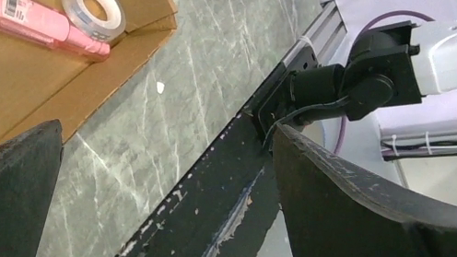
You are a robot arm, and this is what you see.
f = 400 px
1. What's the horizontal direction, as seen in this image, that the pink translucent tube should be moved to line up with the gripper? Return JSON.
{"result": "right"}
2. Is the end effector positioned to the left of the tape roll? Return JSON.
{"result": false}
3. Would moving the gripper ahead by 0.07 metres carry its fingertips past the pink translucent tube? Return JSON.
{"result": false}
